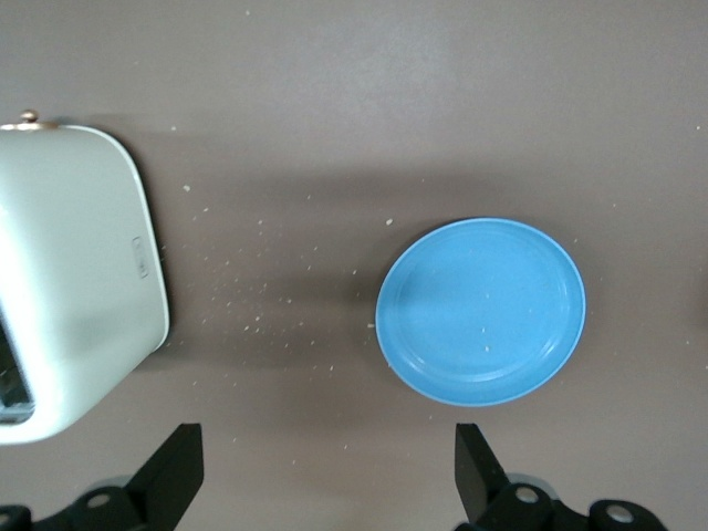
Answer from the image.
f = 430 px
* **the white toaster @ [84, 314] alignment move from the tool axis:** Left by 194mm / up by 15mm.
* **fingertips → the blue plate @ [480, 309]:** 294mm.
* **the white toaster @ [84, 314] forward separation from the fingertips along the gripper's axis:** 155mm.
